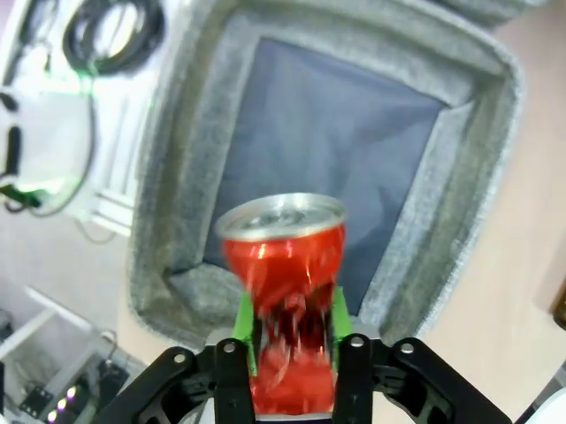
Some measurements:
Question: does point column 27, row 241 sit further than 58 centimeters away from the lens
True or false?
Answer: true

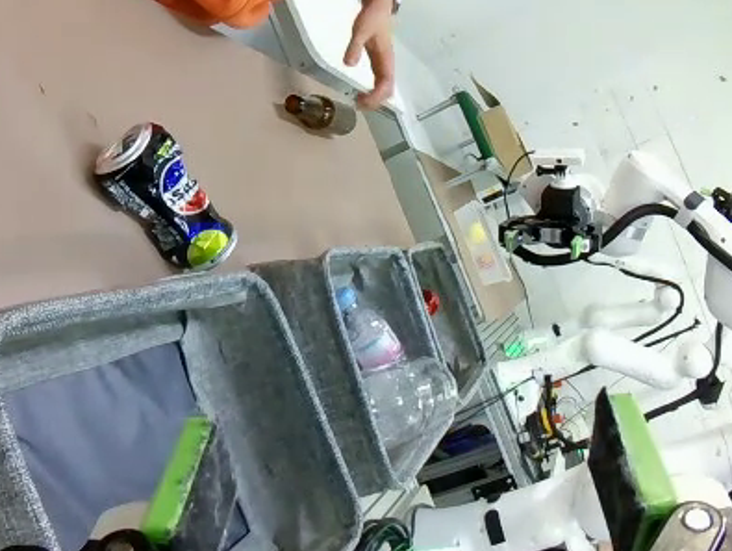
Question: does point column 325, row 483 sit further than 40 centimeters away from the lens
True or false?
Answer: true

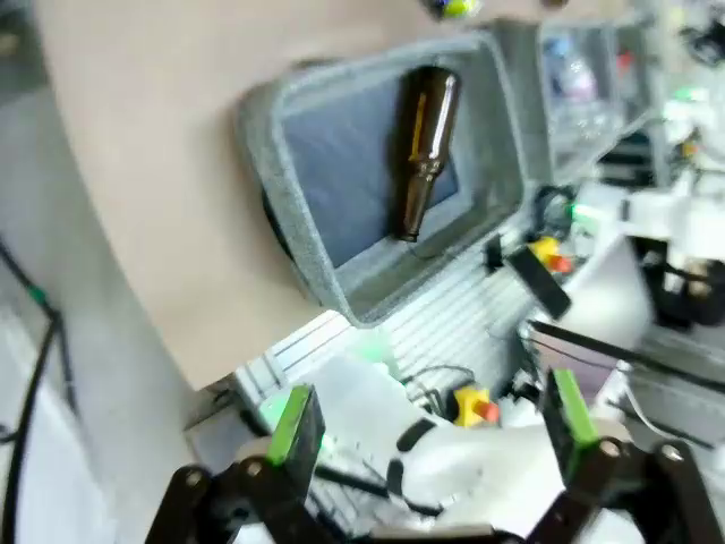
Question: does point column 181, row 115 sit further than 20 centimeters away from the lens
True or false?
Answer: true

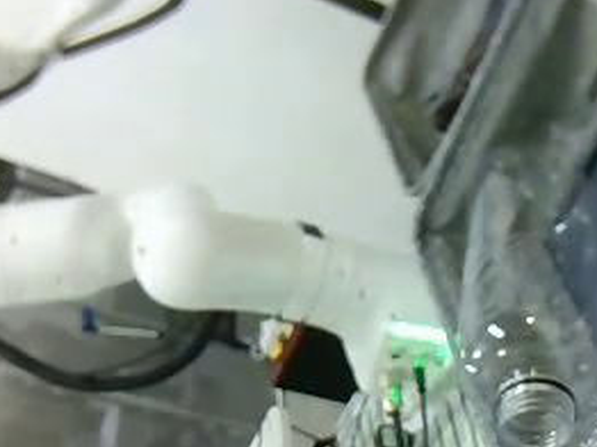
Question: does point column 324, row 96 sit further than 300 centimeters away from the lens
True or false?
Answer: false

